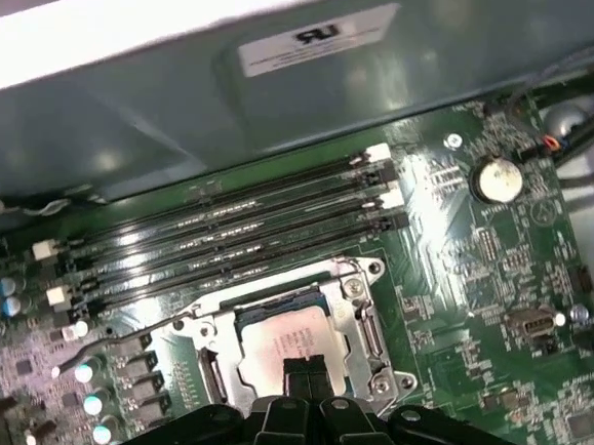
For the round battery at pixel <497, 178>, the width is 23 mm.
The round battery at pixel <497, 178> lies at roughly 184 mm from the camera.
